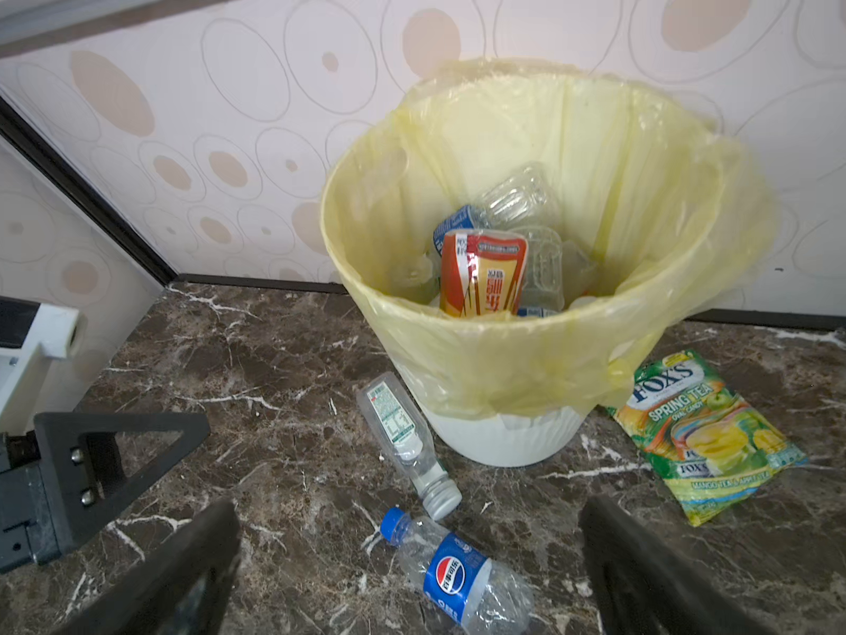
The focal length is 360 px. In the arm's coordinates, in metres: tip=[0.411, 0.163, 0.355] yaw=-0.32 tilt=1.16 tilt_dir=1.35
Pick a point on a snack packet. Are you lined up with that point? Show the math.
Snack packet: pixel (708, 442)
Where the gripper would land if lowered vertically: (475, 590)
Gap right in the picture: about 0.246 m
Gap up in the picture: about 0.111 m
Picture right, in the arm's axes = (cos(yaw), sin(yaw)) = (cos(-0.32), sin(-0.32)) = (0.949, -0.315)
Picture up, in the arm's axes = (-sin(yaw), cos(yaw)) = (0.315, 0.949)
Move = gap right * picture right + gap up * picture up = 0.246 * (0.949, -0.315) + 0.111 * (0.315, 0.949) = (0.268, 0.028) m
Goal = tip + move = (0.411, 0.163) + (0.268, 0.028) = (0.679, 0.191) m
Distance to move = sqrt(0.268^2 + 0.028^2) = 0.269 m
Lined up (within 0.02 m)? 0.269 >= 0.02, so no
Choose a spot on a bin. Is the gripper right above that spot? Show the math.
Bin: pixel (665, 199)
Where the gripper would land if lowered vertically: (475, 590)
Gap right in the picture: about 0.176 m
Gap up in the picture: about 0.203 m
Picture right, in the arm's axes = (cos(yaw), sin(yaw)) = (cos(-0.32), sin(-0.32)) = (0.949, -0.315)
Picture up, in the arm's axes = (-sin(yaw), cos(yaw)) = (0.315, 0.949)
Move = gap right * picture right + gap up * picture up = 0.176 * (0.949, -0.315) + 0.203 * (0.315, 0.949) = (0.231, 0.137) m
Goal = tip + move = (0.411, 0.163) + (0.231, 0.137) = (0.642, 0.300) m
Distance to move = sqrt(0.231^2 + 0.137^2) = 0.269 m
Lined up (within 0.02 m)? 0.269 >= 0.02, so no
